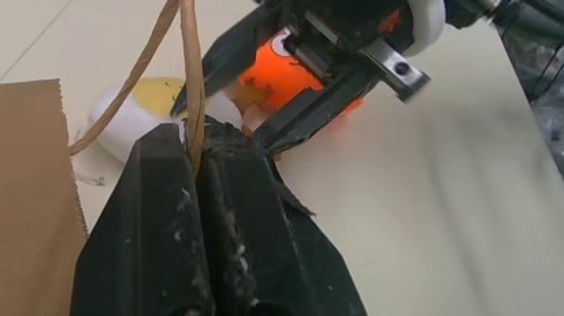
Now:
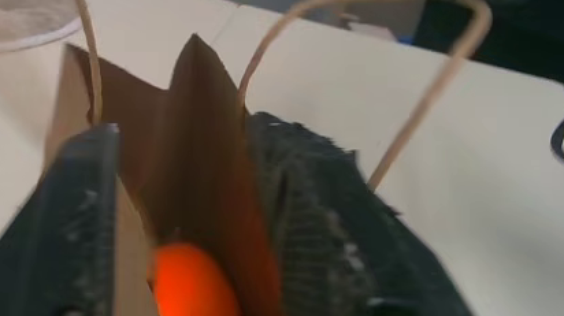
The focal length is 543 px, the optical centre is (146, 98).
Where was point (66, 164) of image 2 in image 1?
on the gripper
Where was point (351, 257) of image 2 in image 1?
on the gripper
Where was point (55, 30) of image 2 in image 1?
out of view
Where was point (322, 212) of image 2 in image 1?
on the gripper
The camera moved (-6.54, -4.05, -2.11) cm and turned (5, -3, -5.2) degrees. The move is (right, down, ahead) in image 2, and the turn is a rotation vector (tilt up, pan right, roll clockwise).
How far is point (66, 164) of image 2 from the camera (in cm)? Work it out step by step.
Same point in image 1: it moves with the camera, so can't triangulate
Depth ≈ 8.1 cm
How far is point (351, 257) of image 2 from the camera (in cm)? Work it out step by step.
Same point in image 1: it moves with the camera, so can't triangulate
Depth ≈ 6.6 cm
